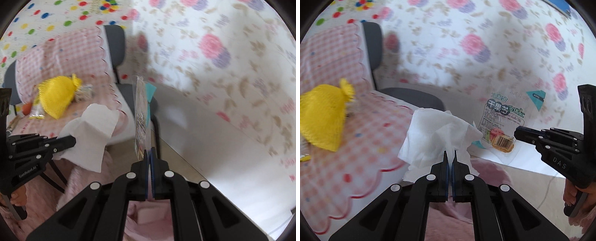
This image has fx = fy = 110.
As far as I can tell, the grey chair seen at <114, 42> is 449 mm from the camera.
In this photo, of the floral wall seen at <222, 65> and the point at <155, 29>, the one closer to the camera is the floral wall seen at <222, 65>.
The point at <175, 111> has a depth from the camera of 646 mm.
The distance from the camera to the point at <122, 36> is 449 mm.
The point at <157, 89> sits 707 mm from the camera.
As far as I can tell, the point at <132, 128> is 288 mm from the camera.
